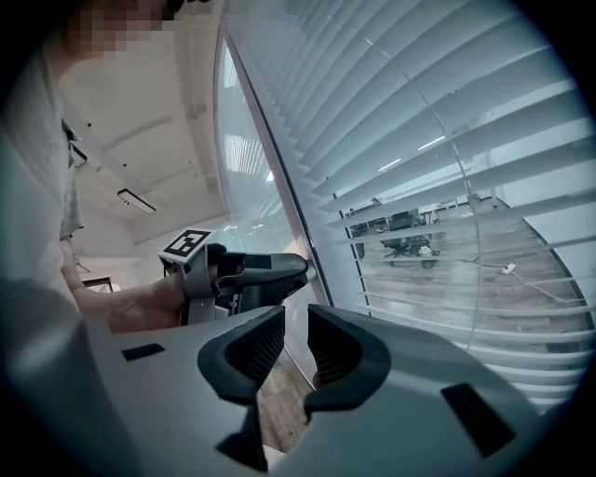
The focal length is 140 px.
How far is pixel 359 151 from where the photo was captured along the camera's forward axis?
0.151 meters

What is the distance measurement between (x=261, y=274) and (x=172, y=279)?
11.9 cm

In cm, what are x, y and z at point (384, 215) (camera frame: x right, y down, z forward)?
(10.6, -2.5, 15.4)

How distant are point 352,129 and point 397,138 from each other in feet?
0.189

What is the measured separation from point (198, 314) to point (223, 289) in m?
0.043

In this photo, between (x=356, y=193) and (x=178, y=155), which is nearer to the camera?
(x=356, y=193)

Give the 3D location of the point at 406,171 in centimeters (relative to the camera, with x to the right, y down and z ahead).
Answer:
(11.3, -6.6, 11.6)

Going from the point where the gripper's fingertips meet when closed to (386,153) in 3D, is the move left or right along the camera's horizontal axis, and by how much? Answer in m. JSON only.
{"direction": "right", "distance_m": 0.105}

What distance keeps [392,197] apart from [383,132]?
0.075 metres

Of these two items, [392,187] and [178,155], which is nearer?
[392,187]

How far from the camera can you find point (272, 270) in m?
0.164

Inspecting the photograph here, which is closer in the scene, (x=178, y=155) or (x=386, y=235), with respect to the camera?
(x=386, y=235)

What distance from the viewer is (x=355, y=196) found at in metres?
0.174

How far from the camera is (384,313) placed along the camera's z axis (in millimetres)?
185

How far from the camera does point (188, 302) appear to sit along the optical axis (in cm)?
14.1

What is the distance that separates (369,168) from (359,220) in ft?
0.225

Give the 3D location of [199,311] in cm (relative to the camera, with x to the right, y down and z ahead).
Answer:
(-11.5, 8.9, 13.6)

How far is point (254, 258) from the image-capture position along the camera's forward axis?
16.8 centimetres

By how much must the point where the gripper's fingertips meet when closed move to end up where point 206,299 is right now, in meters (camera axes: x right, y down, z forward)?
(-0.103, 0.024, 0.039)

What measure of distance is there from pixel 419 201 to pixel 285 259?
166 mm

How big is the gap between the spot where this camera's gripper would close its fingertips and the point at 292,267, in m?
0.066

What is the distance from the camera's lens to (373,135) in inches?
5.08

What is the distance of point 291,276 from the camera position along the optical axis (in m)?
0.171

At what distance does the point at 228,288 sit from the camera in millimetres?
162
